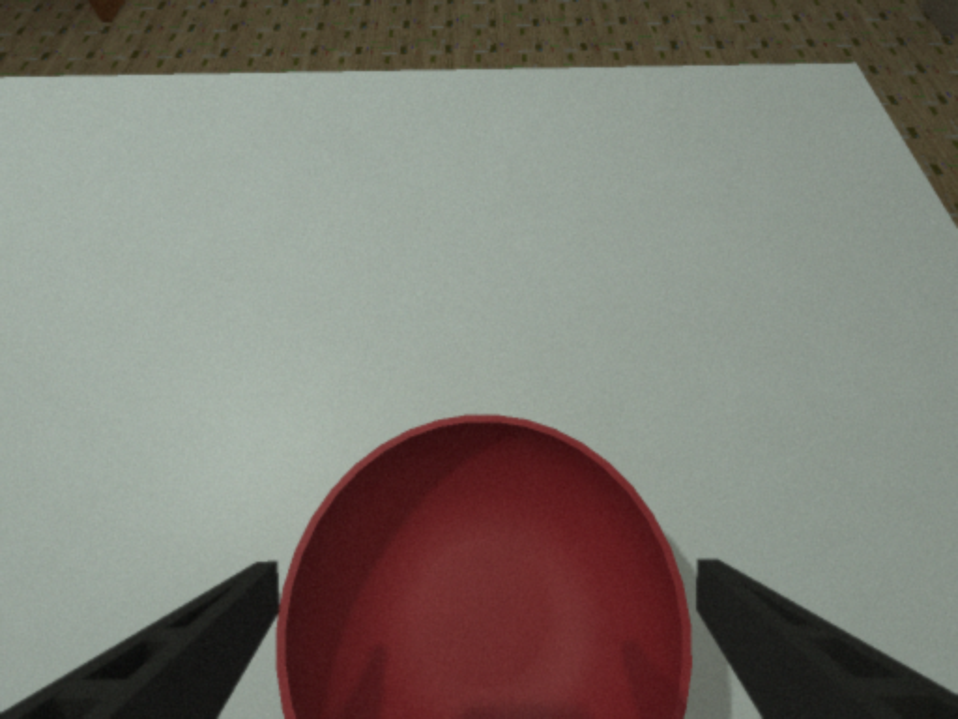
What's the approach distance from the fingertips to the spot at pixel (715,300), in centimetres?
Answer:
18.0 cm
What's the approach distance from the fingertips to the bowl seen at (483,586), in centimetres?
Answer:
9.8 cm
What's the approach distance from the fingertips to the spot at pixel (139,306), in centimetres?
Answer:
17.9 cm
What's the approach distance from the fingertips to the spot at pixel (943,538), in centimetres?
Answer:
11.2 cm
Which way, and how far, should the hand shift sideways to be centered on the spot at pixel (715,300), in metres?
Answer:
right by 0.126 m
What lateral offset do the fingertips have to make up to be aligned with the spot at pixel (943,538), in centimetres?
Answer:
right by 19.5 cm
